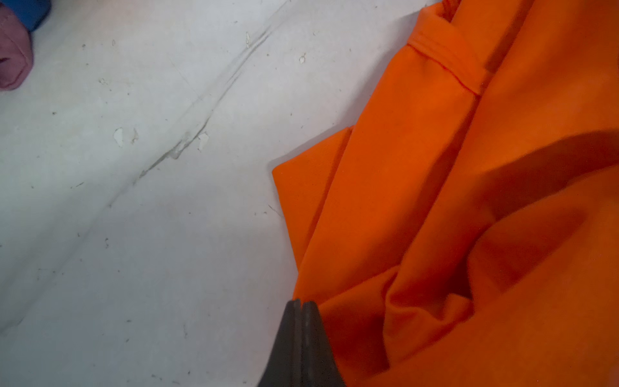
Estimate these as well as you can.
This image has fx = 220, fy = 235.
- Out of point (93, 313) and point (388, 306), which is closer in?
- Between point (388, 306) and point (93, 313), the nearer to the camera turns out to be point (388, 306).
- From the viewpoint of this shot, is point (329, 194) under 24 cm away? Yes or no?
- Yes.
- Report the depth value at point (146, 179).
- Point (146, 179) appears at a camera distance of 13.3 cm.
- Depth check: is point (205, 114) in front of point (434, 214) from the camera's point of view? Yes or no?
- No.
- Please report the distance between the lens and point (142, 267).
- Point (142, 267) sits 12.8 cm from the camera.
